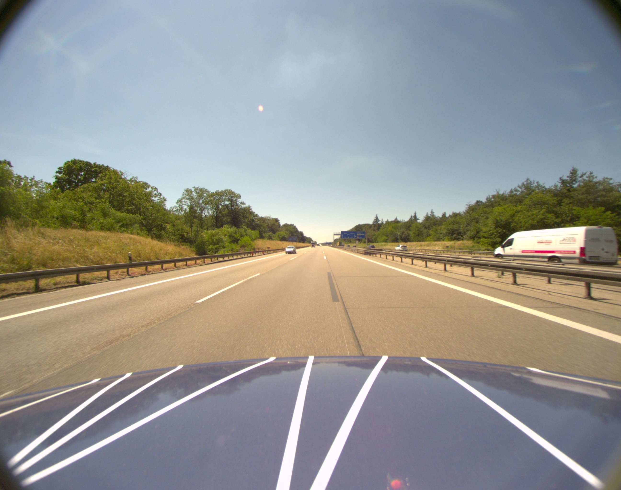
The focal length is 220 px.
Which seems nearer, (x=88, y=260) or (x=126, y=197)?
(x=88, y=260)

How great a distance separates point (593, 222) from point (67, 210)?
63.5m

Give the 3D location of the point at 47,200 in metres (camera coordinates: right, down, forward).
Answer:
(-16.75, -2.99, 13.85)

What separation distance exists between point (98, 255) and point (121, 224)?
6800 millimetres

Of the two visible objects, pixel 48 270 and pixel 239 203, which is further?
pixel 239 203

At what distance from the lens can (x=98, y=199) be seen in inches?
927

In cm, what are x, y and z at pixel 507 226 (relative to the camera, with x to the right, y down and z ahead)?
(3603, -382, 4020)

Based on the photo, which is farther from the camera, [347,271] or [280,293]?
[347,271]

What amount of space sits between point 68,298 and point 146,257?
9.00 m

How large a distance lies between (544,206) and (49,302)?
65678 mm

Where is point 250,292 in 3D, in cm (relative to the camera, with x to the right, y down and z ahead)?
(-214, 159, 762)

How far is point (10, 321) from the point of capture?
5.18 m

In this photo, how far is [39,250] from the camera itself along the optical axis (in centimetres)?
1098

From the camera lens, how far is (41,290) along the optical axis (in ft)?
27.3

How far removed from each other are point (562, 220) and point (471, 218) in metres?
16.6

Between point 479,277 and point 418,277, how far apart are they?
2827 millimetres

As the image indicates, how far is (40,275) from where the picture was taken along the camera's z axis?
8.23 metres

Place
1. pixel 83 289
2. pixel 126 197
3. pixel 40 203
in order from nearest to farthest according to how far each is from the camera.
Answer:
pixel 83 289 → pixel 40 203 → pixel 126 197

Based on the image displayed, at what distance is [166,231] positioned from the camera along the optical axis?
29486 mm

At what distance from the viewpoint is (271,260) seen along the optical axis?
23.3 metres

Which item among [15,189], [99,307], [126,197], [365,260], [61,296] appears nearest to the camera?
[99,307]

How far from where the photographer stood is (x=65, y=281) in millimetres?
9919

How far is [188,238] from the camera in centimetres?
4182
